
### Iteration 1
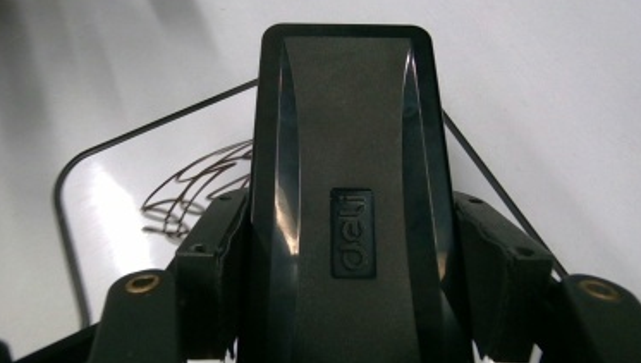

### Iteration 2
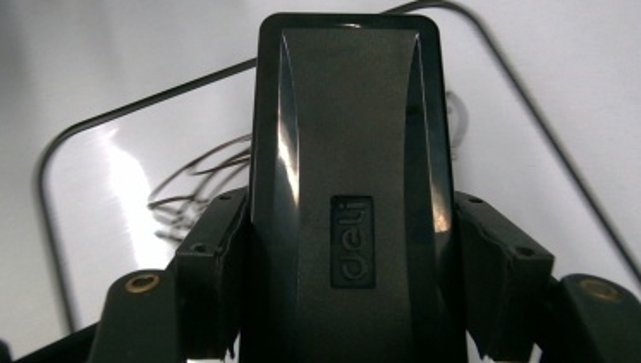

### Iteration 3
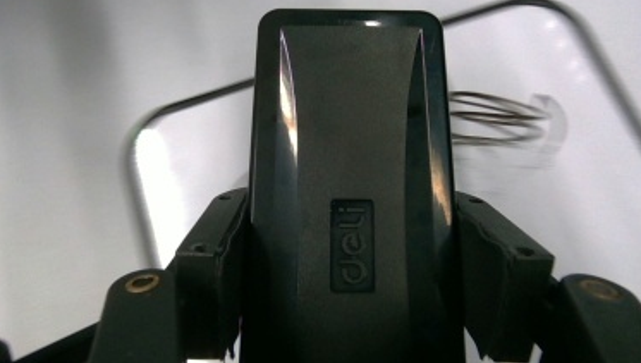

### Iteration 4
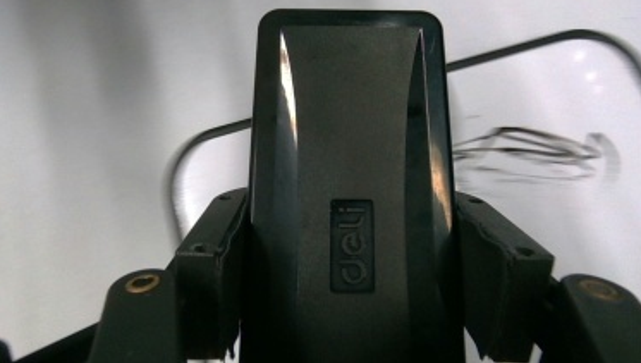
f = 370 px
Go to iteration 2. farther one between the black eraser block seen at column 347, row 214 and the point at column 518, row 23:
the point at column 518, row 23
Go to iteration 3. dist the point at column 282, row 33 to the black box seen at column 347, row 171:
0.037m
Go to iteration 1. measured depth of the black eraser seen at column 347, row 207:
0.078m
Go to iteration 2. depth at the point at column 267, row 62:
0.090m
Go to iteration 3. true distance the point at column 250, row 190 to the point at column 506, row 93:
0.097m
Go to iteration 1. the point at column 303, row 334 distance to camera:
0.070m
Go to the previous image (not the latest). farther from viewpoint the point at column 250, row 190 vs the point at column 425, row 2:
the point at column 425, row 2
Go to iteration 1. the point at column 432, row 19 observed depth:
0.190m
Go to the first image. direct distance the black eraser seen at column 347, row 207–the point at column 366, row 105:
0.025m
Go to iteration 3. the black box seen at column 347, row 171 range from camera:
0.081m
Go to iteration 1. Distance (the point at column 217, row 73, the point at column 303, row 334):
0.141m
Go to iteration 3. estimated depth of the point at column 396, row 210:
0.079m
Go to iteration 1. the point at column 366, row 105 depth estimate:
0.086m
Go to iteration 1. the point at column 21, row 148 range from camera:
0.161m
